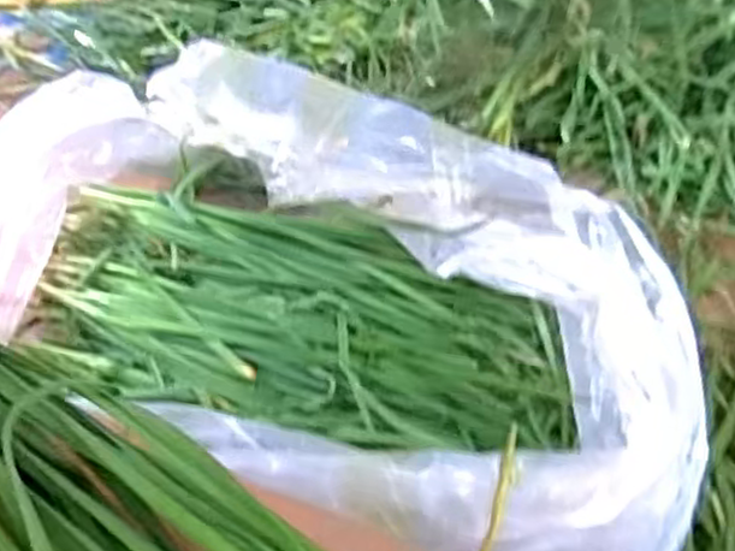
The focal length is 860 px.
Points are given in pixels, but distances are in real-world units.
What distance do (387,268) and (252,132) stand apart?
0.538ft

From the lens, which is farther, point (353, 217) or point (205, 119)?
point (353, 217)

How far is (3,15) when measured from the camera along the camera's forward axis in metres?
0.90

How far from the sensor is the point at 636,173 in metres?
0.86

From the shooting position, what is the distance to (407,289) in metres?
0.73

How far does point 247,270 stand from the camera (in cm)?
70.9

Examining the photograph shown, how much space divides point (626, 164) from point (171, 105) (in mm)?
451

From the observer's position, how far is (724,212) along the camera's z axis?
0.84 metres

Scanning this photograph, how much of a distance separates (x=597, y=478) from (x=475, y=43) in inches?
16.21

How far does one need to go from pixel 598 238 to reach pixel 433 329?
149 millimetres

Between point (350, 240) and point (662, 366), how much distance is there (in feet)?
0.91

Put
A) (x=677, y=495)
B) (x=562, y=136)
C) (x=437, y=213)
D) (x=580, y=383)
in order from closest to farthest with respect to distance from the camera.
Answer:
1. (x=677, y=495)
2. (x=580, y=383)
3. (x=437, y=213)
4. (x=562, y=136)

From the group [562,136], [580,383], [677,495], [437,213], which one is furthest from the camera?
[562,136]

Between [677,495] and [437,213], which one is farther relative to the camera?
[437,213]

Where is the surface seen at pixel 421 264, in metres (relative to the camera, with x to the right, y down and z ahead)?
(0.046, -0.010, 0.761)

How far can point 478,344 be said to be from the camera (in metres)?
0.72

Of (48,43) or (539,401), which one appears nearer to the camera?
(539,401)

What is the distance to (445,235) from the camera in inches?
29.35

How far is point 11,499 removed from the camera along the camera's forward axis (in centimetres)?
22.8

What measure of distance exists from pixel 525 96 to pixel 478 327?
240mm

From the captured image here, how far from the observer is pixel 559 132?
2.767ft

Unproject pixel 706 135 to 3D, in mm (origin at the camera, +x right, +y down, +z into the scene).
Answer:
(314, -132, 848)

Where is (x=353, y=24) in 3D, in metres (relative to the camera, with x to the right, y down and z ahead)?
(-0.014, -0.235, 0.806)
